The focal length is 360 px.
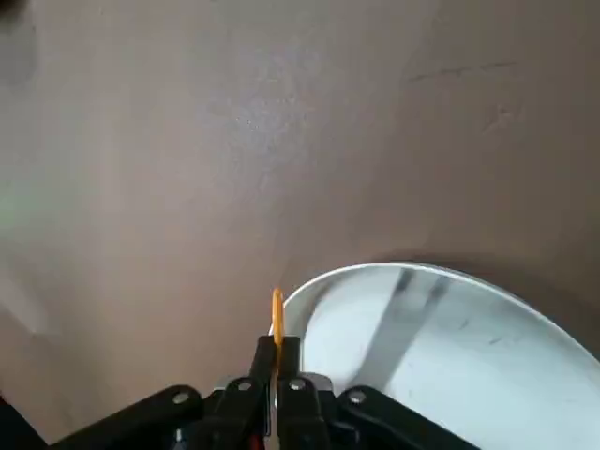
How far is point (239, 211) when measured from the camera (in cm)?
22.6

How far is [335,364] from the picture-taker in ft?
0.724

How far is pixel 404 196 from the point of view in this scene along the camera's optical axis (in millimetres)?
170

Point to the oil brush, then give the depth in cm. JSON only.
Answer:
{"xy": [278, 314], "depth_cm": 15.7}

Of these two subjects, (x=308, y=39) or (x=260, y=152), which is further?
(x=260, y=152)

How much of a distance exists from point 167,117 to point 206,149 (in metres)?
0.037

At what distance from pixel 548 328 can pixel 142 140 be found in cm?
25.9

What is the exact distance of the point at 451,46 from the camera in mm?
142

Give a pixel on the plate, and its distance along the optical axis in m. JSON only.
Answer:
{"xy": [441, 348], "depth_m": 0.180}

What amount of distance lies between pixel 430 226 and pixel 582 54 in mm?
82

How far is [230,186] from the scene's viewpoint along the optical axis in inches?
8.82

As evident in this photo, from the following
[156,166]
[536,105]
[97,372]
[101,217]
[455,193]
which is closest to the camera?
[536,105]

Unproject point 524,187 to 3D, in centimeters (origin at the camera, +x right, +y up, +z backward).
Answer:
(8.9, 1.5, -14.4)

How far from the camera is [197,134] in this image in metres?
0.225

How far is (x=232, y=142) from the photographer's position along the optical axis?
0.213 meters

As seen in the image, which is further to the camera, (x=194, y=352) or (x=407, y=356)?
(x=194, y=352)

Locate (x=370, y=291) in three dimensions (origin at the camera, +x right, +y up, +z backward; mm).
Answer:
(36, -34, -189)

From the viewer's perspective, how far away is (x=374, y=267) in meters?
0.183

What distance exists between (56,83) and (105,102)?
6.1 centimetres
